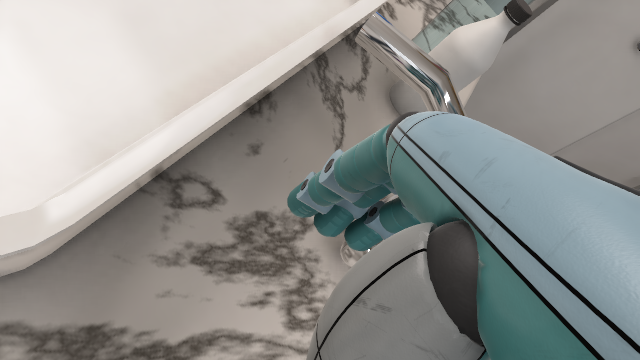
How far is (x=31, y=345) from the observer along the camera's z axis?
235mm

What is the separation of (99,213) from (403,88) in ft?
1.250

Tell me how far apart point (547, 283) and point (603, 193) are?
0.073 feet

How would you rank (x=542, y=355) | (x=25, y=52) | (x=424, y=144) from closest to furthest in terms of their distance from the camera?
(x=542, y=355), (x=424, y=144), (x=25, y=52)

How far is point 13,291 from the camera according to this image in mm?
241

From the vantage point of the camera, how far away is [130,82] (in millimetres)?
336

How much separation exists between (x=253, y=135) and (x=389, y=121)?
201 millimetres

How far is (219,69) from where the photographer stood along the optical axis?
0.395 m

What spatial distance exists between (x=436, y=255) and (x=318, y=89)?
0.407m

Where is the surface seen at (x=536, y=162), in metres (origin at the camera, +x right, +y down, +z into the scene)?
(0.046, -0.004, 0.089)

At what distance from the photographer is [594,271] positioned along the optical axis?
0.062 metres

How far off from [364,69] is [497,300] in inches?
19.74

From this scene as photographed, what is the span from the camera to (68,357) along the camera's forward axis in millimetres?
242

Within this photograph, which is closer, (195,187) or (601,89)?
(195,187)

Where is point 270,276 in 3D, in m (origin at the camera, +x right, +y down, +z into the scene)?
(-0.040, 0.077, 0.336)

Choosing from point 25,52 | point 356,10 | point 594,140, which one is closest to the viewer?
point 25,52

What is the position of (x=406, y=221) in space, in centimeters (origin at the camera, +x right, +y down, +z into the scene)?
(4.5, 2.1, 21.6)

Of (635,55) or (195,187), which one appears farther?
(635,55)

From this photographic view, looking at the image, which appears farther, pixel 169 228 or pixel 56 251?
pixel 169 228

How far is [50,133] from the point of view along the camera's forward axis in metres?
0.284

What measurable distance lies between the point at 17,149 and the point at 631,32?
4.647ft

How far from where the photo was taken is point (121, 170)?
0.208 meters

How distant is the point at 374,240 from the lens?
239 millimetres
